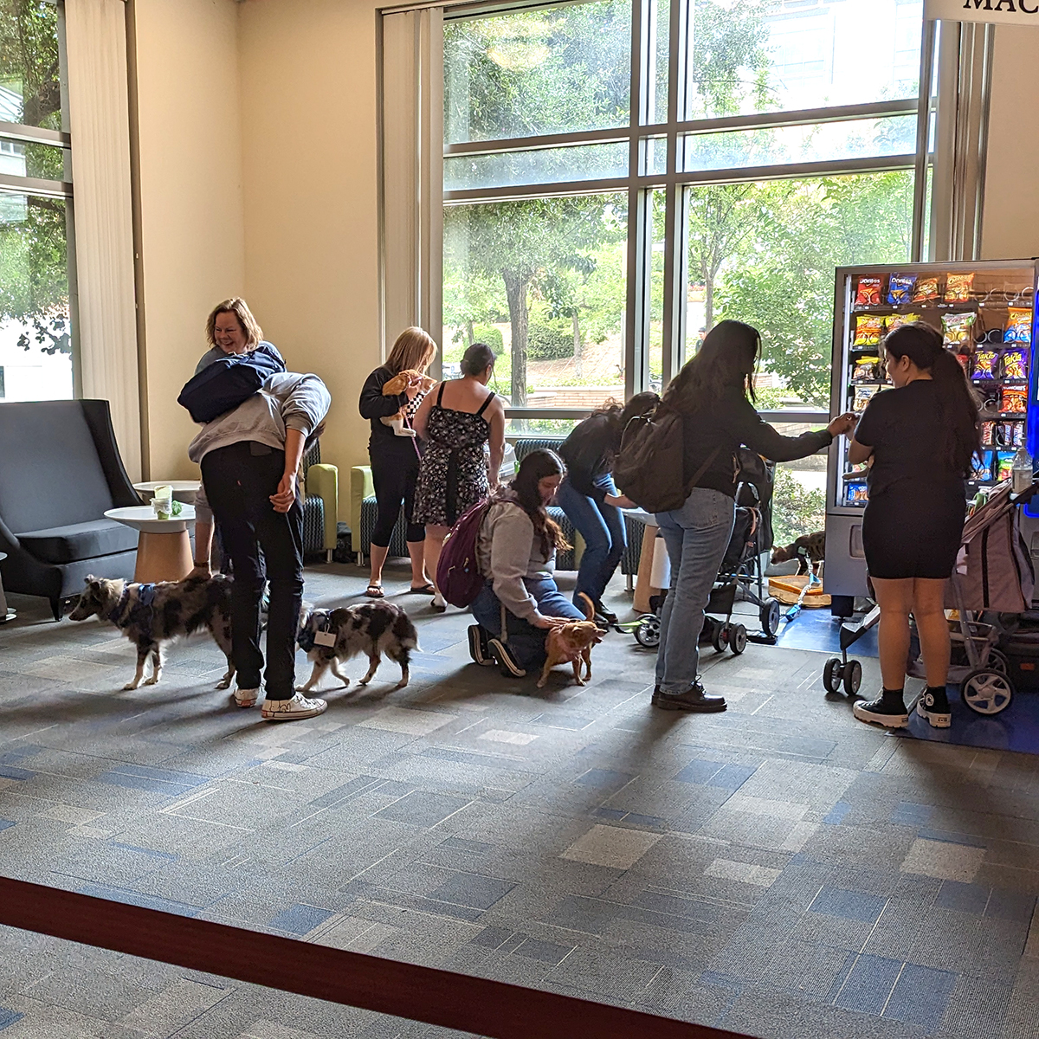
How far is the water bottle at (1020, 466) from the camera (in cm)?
426.6
